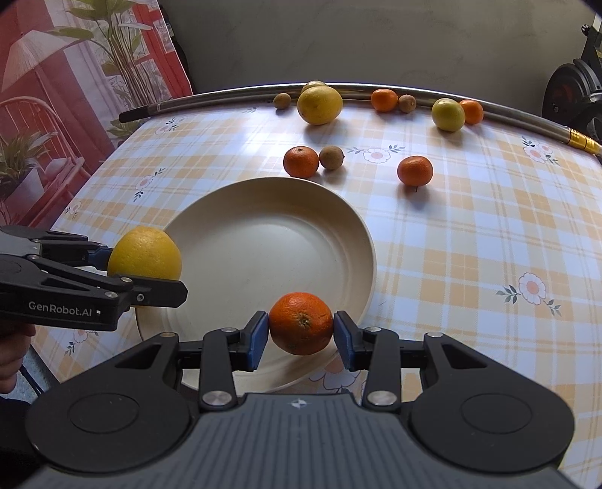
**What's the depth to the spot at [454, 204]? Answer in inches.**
around 9.6 inches

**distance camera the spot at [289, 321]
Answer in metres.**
around 0.137 metres

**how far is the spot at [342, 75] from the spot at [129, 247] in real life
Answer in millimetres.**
around 1436 millimetres

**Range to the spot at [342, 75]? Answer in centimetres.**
around 124.3 centimetres

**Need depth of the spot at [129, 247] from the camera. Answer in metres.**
around 0.170 metres

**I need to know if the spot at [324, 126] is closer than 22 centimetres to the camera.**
no

